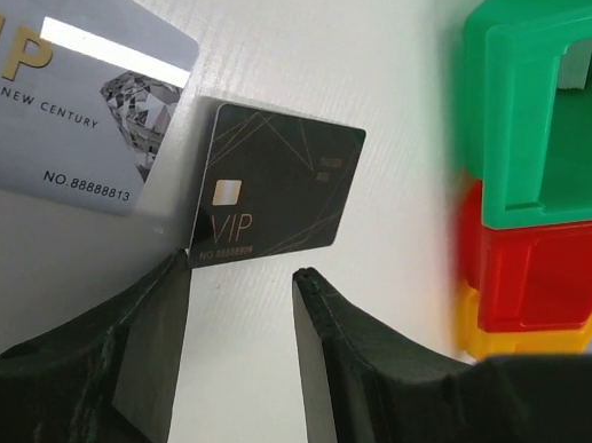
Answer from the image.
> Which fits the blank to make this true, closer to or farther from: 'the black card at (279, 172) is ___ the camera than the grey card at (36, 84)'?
Farther from.
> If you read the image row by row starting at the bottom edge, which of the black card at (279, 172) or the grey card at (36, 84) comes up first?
The black card.
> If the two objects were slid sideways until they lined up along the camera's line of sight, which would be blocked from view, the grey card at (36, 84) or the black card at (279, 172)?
The black card.
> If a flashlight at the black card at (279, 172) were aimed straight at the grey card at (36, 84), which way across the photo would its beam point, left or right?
Left.
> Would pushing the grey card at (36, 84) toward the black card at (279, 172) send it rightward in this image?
Yes.
